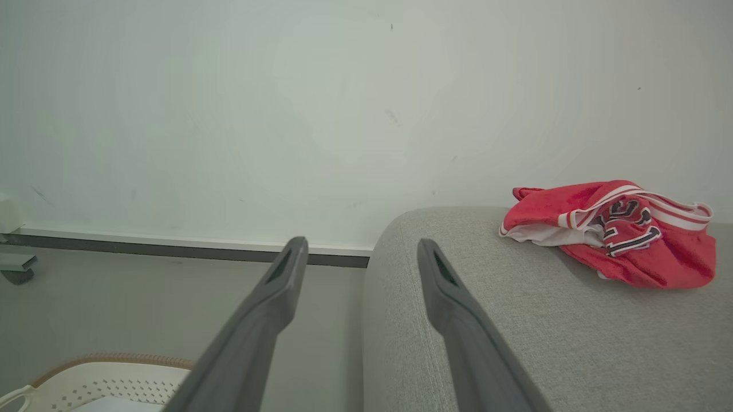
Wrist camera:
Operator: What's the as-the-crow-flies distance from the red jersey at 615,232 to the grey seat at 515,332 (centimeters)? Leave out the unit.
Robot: 14.2
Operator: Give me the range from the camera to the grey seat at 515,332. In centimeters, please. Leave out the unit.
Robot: 24.2
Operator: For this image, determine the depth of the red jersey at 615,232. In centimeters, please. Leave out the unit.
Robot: 25.8
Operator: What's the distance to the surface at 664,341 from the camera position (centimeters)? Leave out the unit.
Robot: 21.9
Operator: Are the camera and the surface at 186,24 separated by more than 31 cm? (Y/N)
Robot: Y
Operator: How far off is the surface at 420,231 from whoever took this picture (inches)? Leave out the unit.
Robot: 15.7
